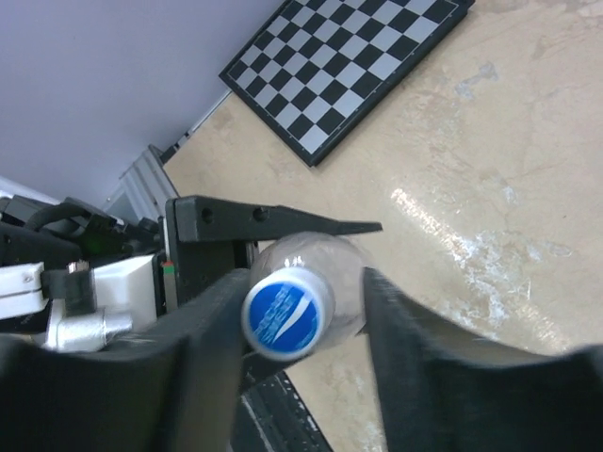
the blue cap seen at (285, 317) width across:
1 inch
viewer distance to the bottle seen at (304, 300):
5 inches
